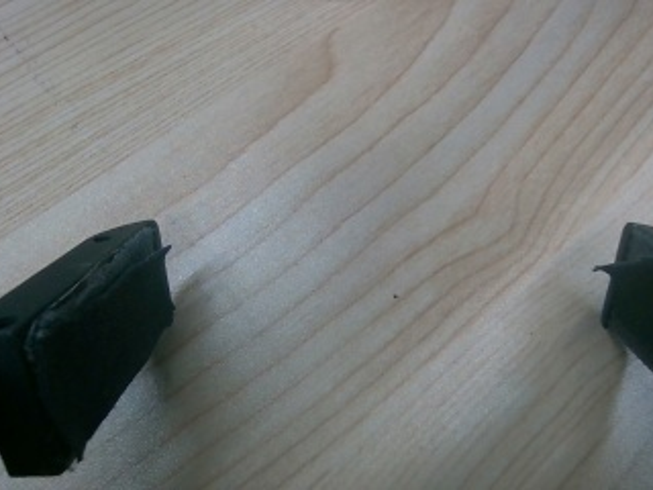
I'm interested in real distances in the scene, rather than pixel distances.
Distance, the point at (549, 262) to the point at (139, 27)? Around 12.7 cm
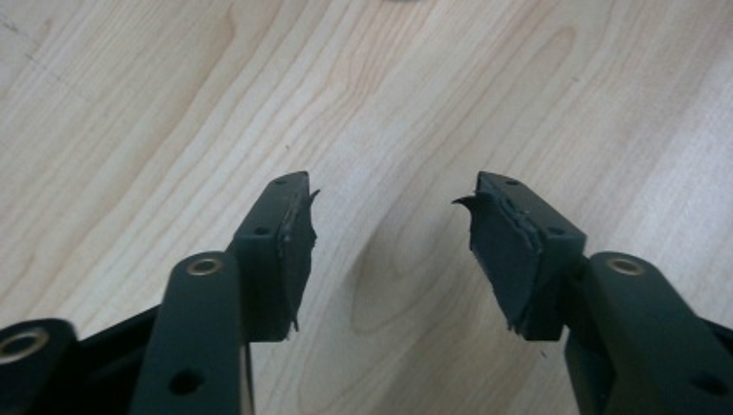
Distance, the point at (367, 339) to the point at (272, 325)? Around 4.5 cm
